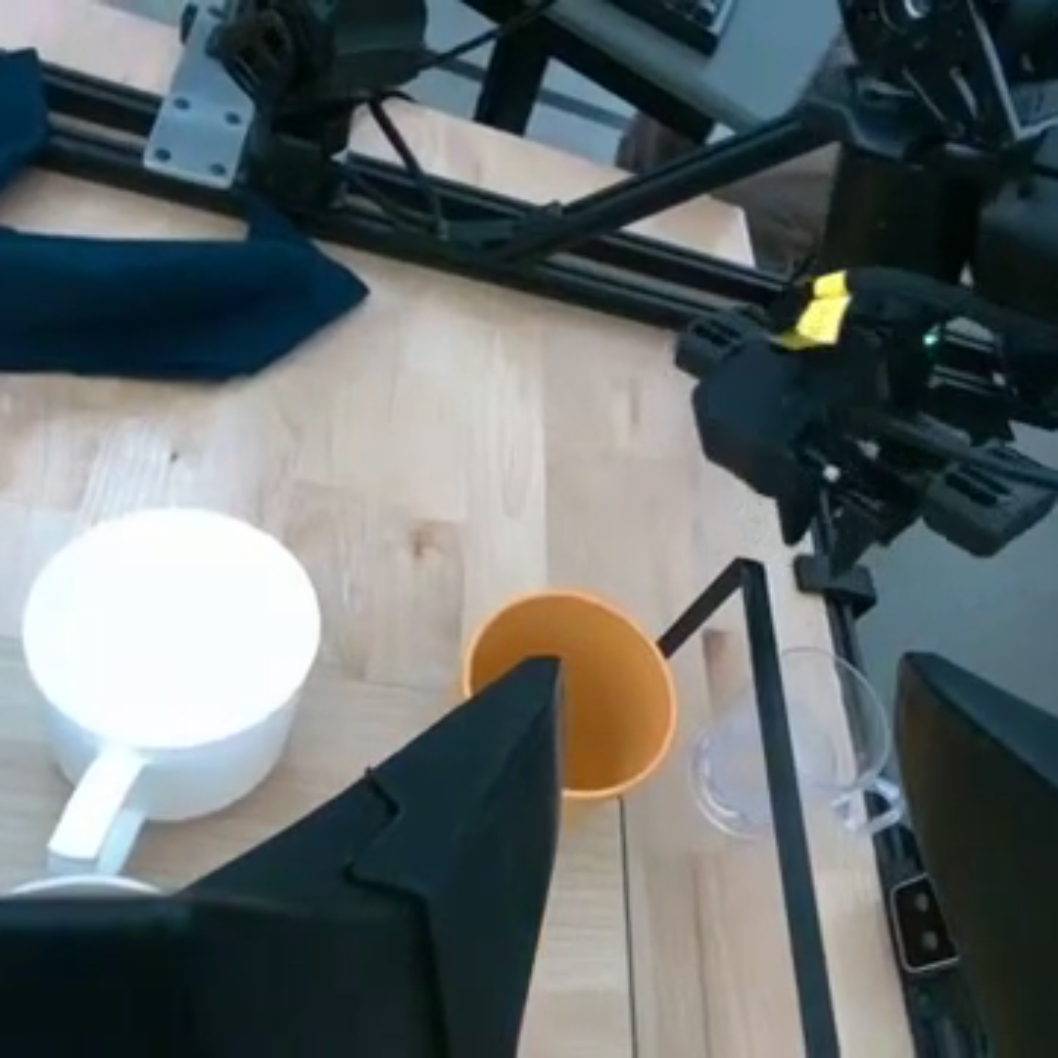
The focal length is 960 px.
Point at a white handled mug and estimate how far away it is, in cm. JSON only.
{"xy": [174, 606], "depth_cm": 30.7}
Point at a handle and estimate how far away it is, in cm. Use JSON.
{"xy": [95, 836], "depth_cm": 27.0}
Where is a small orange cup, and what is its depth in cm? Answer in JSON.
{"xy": [565, 627], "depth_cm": 36.7}
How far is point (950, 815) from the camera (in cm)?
9.1
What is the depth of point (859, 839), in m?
0.52
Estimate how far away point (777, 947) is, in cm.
47.1
